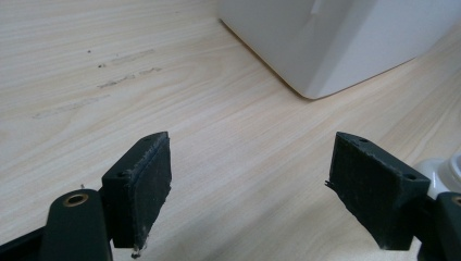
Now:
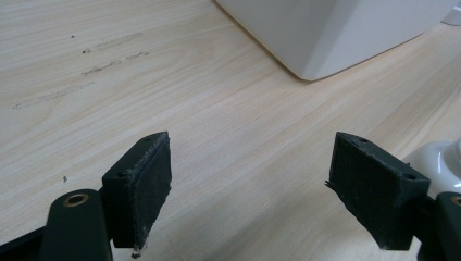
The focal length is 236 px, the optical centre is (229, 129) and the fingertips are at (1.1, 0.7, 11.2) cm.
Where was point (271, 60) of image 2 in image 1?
[275, 78]
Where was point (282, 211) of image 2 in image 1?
[287, 222]
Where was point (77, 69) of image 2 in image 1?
[94, 82]
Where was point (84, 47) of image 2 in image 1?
[100, 61]
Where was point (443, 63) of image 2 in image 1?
[434, 86]
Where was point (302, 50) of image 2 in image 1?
[306, 70]
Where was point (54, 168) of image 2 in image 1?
[72, 176]
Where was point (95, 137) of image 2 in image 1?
[110, 147]
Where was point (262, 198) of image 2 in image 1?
[270, 209]
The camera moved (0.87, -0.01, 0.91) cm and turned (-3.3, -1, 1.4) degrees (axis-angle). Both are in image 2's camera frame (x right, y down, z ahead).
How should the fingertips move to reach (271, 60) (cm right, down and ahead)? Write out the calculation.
In image 1: (275, 78)
Lens distortion: small
Without the rotation = (275, 78) rotated by (3.3, 1, -1.4) degrees = (279, 62)
Disparity in x = 279 - 271 = 8 px, too small to triangulate
Depth by eye ≈ 20.4 cm
Right of the camera = (x - centre x) × depth / focal length = (271 - 229) × 20.4 / 236 = 3.6 cm
Down from the camera = (y - centre y) × depth / focal length = (60 - 129) × 20.4 / 236 = -6.0 cm
From the fingertips = (right, down, depth) - fingertips = (3.6, -6.0, 20.4) - (1.1, 0.7, 11.2) = (2.5, -6.7, 9.2) cm
Between the fingers? no
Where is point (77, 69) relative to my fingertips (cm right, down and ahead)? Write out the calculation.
In image 1: (94, 82)
Lens distortion: small
Without the rotation = (94, 82) rotated by (3.3, 1, -1.4) degrees = (96, 72)
Disparity in x = 96 - 77 = 19 px
Pixels from centre = 96 - 229 = -133 px
Depth = (focal length × move right - pixels from centre × move ahead) / disparity = (236 × 0.87 - (-133) × 0.91) / 19 = (205.32 - (-121.03)) / 19 = 326.35 / 19 = 17.2 cm
Right of the camera ≈ -11.2 cm
Down from the camera ≈ -4.5 cm
From the fingertips = (right, down, depth) - fingertips = (-11.2, -4.5, 17.2) - (1.1, 0.7, 11.2) = (-12.3, -5.2, 6.0) cm
Between the fingers? no
